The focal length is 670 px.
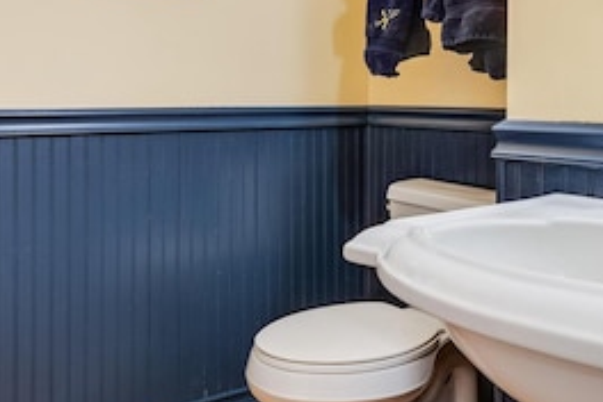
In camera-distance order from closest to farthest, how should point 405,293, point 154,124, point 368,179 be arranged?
1. point 405,293
2. point 154,124
3. point 368,179

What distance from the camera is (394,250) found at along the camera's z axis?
806mm

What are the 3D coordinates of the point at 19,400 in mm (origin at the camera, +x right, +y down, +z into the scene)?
(-673, 464, 1675)

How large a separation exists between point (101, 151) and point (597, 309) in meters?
1.36

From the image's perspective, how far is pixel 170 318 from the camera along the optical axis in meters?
1.87

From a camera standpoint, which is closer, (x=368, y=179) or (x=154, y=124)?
(x=154, y=124)

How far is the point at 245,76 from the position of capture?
190cm

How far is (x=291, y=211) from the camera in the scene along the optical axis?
2035mm

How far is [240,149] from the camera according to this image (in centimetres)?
192

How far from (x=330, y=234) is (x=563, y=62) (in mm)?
1119

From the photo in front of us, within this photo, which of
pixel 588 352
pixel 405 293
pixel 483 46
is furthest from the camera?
pixel 483 46

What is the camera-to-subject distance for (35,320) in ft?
5.48

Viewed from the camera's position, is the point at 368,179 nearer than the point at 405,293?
No

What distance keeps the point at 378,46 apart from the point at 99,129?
2.47 feet

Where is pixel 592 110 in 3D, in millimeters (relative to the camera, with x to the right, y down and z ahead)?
(473, -151, 1088)

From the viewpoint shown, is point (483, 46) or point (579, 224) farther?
point (483, 46)

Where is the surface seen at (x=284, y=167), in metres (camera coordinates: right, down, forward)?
(-0.05, -0.11, 2.01)

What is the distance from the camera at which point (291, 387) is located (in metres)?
1.39

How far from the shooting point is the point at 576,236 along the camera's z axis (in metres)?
0.94

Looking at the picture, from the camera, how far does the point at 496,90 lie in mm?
1726

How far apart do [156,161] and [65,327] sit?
0.47m

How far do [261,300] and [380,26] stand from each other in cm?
86

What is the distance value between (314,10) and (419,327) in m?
0.99
